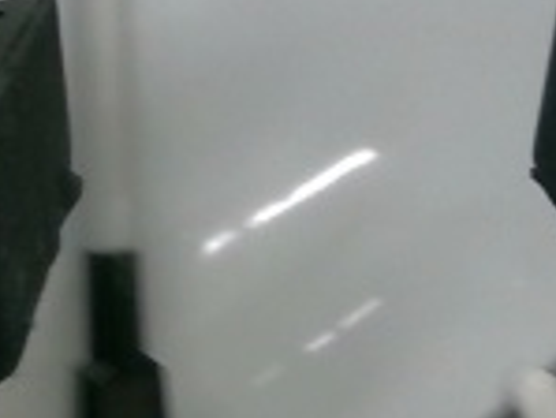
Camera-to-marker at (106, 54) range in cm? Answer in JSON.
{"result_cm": 15.2}
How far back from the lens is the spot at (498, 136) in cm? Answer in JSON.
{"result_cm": 19.4}
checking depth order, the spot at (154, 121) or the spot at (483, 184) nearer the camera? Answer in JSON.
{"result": "spot at (154, 121)"}
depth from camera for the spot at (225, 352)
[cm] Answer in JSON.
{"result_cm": 16.3}
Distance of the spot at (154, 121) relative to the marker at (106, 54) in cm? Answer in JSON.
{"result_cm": 1.6}
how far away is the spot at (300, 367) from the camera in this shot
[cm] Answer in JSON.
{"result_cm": 17.0}
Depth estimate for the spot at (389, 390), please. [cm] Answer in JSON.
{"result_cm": 17.9}
